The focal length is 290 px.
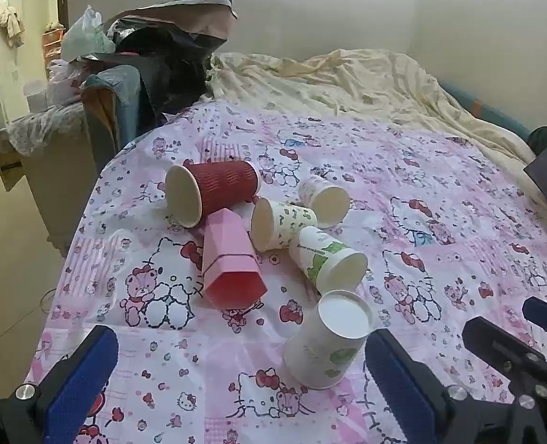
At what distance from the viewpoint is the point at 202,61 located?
43.30 inches

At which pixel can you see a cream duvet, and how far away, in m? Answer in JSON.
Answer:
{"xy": [358, 84], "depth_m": 1.308}

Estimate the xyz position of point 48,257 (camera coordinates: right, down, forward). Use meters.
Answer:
(-0.916, 0.129, 0.934)

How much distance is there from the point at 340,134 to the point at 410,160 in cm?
20.8

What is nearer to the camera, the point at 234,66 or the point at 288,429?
the point at 288,429

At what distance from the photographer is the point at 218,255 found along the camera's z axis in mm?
302

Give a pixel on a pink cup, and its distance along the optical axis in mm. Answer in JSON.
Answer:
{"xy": [232, 260], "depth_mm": 297}

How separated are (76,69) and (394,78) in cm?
147.5

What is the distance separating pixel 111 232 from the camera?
1.218 feet

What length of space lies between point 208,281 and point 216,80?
1076 millimetres

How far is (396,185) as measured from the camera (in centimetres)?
59.5

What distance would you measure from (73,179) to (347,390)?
81.6cm

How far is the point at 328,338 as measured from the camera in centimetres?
21.8

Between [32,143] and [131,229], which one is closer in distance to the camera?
[131,229]

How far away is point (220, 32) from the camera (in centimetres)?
101.8

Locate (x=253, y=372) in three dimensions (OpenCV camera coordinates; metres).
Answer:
(-0.016, 0.144, 0.253)

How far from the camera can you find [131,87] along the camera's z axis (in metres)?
0.50

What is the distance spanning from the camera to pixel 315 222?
38.6 centimetres

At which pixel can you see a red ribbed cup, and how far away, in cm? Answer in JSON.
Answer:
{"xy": [213, 191], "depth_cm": 37.1}

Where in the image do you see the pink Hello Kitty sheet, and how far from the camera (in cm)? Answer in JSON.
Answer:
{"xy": [239, 416], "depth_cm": 21.0}

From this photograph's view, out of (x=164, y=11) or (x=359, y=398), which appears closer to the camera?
(x=359, y=398)
